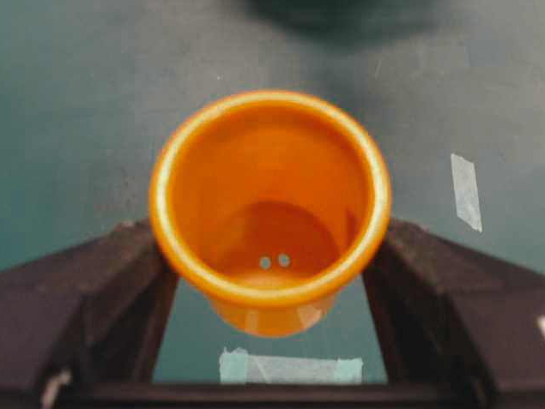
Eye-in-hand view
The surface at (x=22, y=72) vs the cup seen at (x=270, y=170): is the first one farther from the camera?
Yes.
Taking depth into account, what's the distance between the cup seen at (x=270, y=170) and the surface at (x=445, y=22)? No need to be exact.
It's about 21 centimetres.
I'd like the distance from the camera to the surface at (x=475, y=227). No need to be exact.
About 25 centimetres from the camera.
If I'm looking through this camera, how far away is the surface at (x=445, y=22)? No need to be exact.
30 centimetres.
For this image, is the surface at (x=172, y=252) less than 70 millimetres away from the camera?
No.
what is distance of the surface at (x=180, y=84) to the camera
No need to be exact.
That's 29 centimetres.
